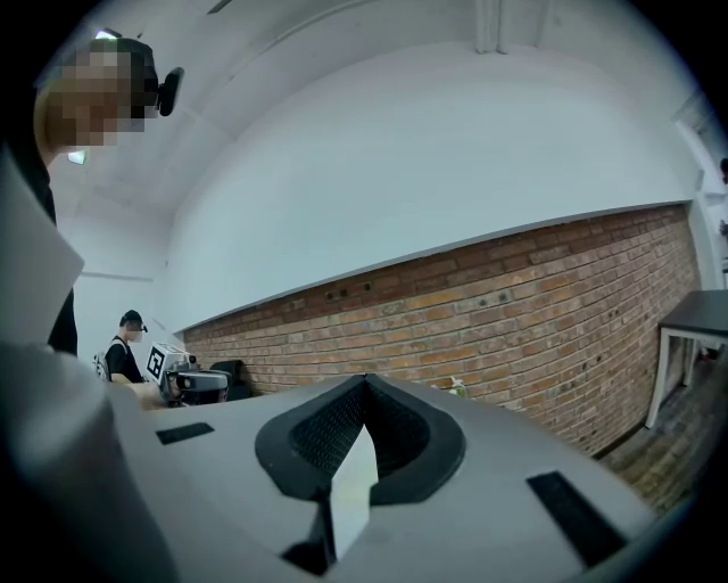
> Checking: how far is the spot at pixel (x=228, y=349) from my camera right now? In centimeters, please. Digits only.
113.6
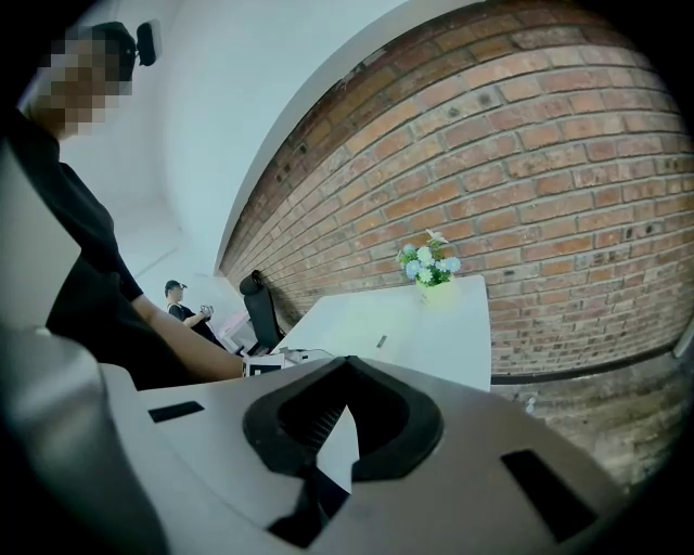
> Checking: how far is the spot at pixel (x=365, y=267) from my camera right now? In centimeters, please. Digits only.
68.0
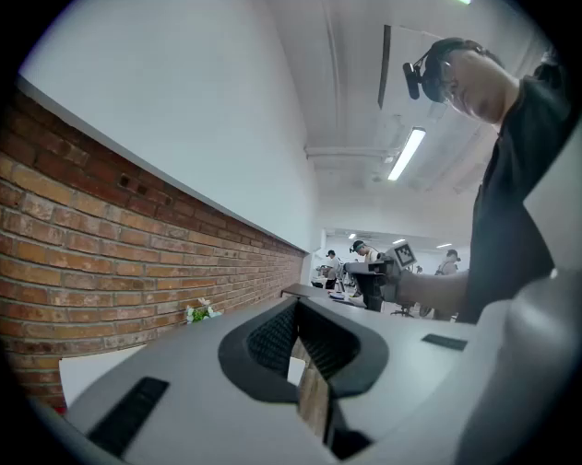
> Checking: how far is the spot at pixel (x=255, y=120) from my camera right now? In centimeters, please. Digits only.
70.4
